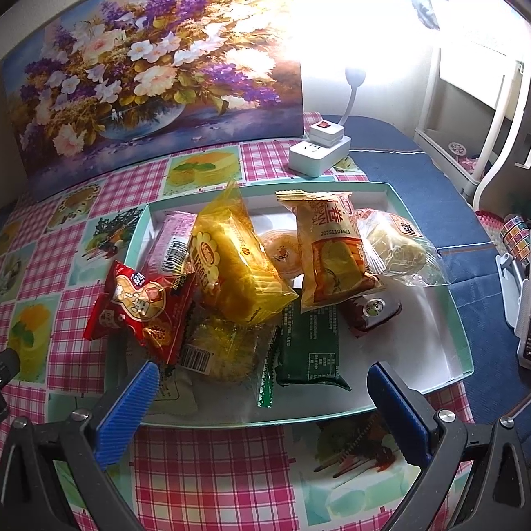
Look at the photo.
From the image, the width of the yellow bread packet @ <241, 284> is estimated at 4.7 cm.
